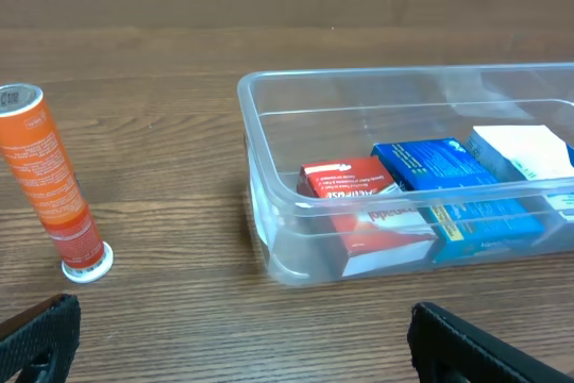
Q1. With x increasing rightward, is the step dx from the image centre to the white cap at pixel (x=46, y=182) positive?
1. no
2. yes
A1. 1. no

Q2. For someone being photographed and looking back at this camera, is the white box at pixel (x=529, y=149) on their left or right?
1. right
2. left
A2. 2. left

